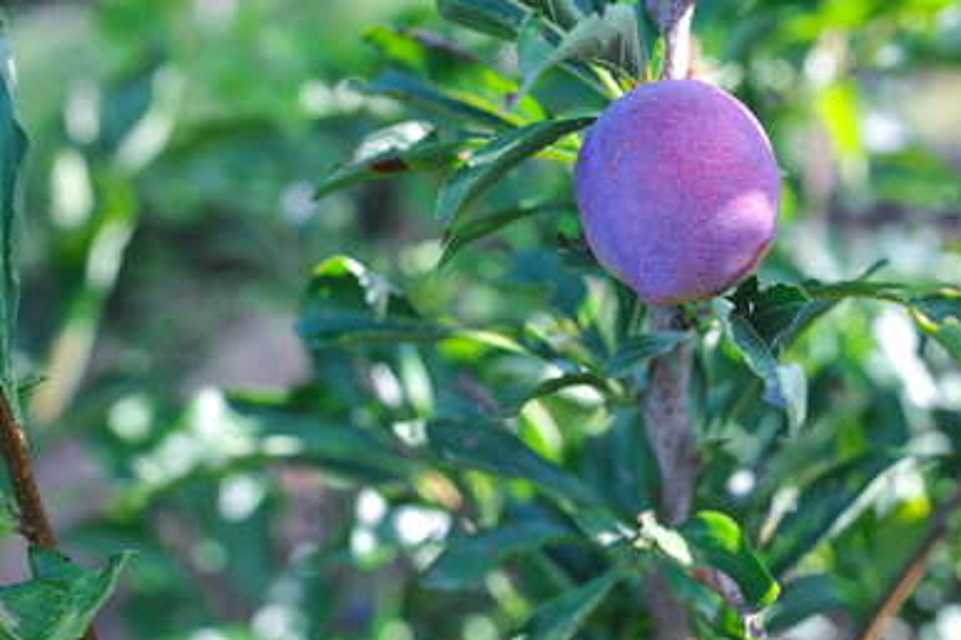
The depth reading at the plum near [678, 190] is 28.5 centimeters.
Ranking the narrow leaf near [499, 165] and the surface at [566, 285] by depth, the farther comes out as the surface at [566, 285].
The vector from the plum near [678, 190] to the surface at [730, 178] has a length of 1.3 centimeters.
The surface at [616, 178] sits 28.8 centimeters from the camera.
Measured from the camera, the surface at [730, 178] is 29.1 centimeters away.
